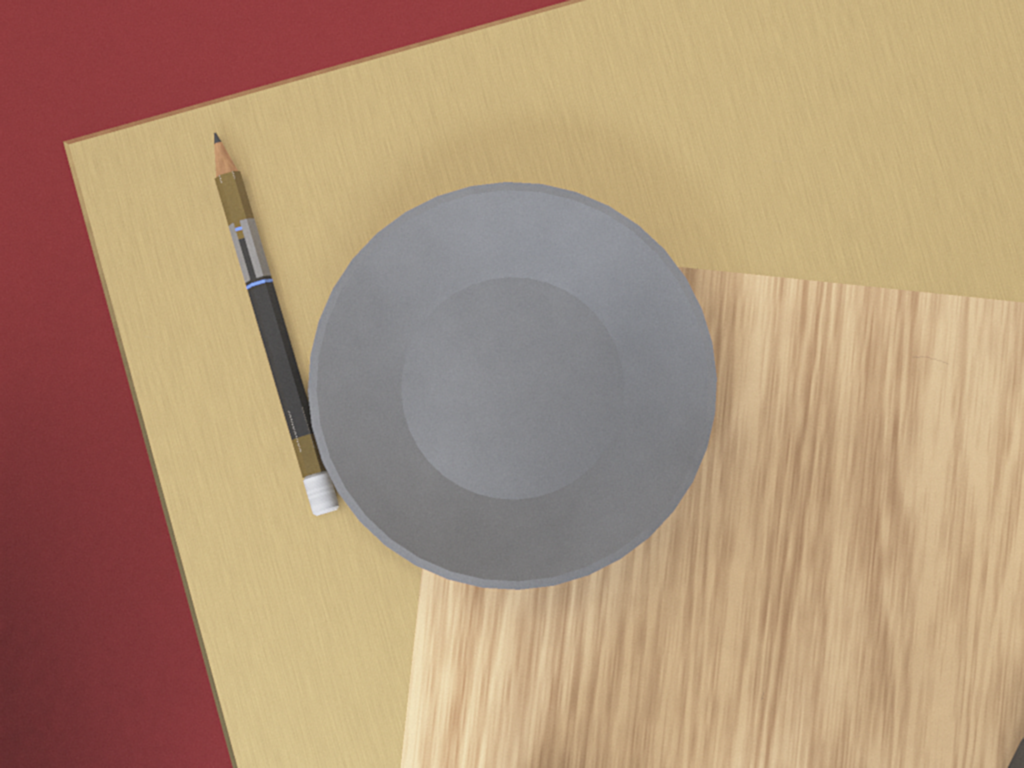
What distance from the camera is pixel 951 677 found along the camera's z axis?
80.7 cm

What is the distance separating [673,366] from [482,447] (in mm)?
75

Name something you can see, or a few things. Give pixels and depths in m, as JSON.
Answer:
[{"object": "plate", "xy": [512, 385], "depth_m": 0.810}]

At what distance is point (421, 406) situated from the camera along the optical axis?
0.810 m

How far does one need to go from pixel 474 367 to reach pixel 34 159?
918 millimetres

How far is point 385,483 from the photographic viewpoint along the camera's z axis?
797 millimetres

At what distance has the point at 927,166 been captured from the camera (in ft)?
2.686

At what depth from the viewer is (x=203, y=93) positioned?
1651mm

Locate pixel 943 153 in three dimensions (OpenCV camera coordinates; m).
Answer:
(0.158, -0.084, 0.819)

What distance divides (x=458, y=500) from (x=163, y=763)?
0.880 m

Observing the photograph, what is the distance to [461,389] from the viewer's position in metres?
0.810

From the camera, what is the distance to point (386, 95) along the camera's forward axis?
0.821 metres

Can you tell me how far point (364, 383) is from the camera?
0.803 m

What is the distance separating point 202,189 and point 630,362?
16.9 centimetres

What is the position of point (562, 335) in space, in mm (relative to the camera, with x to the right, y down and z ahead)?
(18, -18, 811)
